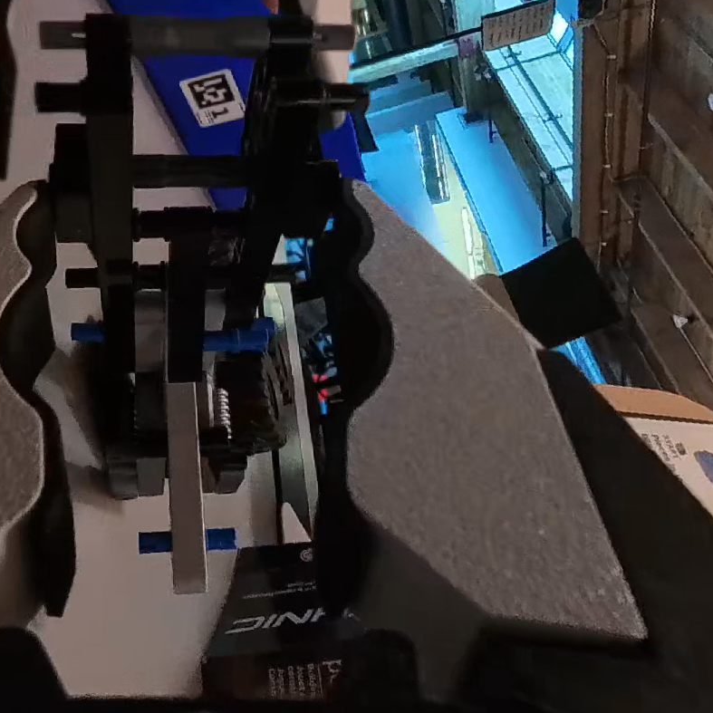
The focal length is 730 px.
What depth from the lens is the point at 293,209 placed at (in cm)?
13.9

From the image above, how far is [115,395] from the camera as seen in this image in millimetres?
198

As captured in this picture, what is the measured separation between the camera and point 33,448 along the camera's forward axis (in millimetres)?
73

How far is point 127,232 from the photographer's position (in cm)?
13.1

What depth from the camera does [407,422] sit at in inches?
3.37

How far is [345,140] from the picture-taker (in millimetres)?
440

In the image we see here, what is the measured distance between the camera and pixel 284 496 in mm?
514
